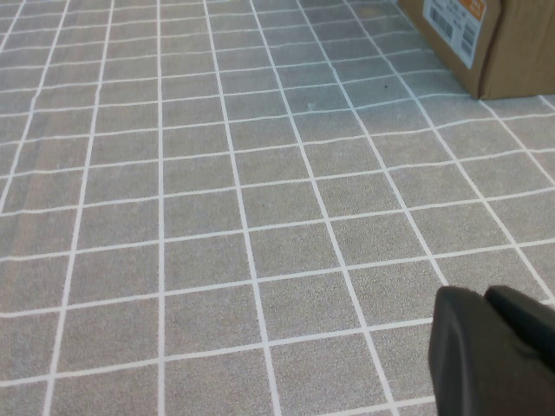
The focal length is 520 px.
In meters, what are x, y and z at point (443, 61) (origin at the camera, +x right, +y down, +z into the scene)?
(0.143, -0.135, 0.450)

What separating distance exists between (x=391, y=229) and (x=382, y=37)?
0.835ft

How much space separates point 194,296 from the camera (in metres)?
0.273

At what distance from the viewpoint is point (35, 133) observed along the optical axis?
0.385m

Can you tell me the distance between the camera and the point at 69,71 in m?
0.452

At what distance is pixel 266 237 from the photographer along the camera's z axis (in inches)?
11.94

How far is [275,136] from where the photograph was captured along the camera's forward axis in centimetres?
37.8

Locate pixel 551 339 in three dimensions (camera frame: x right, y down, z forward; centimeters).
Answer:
(4.5, 2.0, 8.7)

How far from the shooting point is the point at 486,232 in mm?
302

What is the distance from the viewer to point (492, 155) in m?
0.355

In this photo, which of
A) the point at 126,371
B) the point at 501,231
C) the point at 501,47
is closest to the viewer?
the point at 126,371

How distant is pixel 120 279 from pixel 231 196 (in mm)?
87

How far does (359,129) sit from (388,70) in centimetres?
9.2

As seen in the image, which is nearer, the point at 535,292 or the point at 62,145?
the point at 535,292

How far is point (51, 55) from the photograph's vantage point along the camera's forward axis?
47.4cm

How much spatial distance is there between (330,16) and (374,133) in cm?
20.5

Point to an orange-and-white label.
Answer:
(457, 22)

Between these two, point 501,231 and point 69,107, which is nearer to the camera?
point 501,231
